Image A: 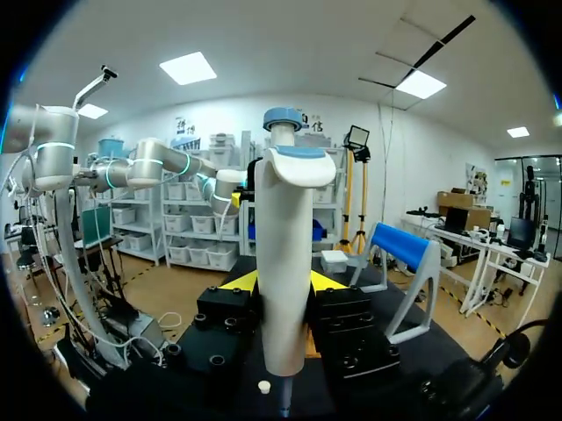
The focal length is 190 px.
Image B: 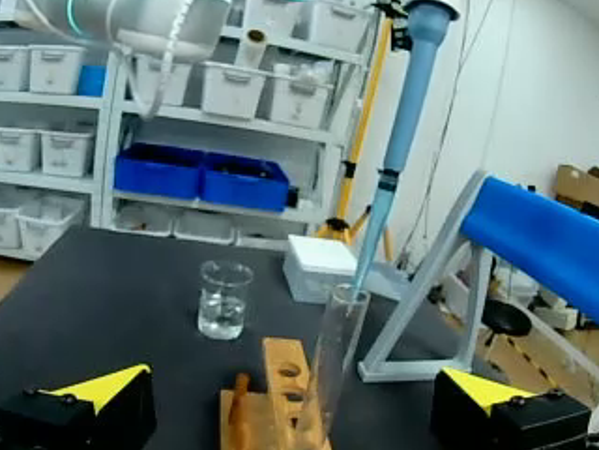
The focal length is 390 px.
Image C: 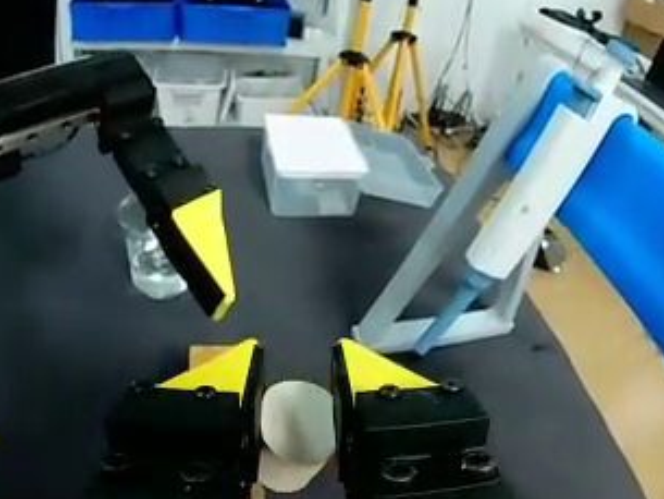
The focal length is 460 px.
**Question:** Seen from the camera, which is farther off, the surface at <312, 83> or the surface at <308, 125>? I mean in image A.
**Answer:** The surface at <308, 125>.

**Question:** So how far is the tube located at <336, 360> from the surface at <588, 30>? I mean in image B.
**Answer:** About 3.99 metres.

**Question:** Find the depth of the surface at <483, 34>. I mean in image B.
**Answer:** About 2.43 metres.

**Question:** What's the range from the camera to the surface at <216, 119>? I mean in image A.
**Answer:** About 2.53 metres.

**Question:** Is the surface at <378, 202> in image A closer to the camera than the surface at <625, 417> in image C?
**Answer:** No.

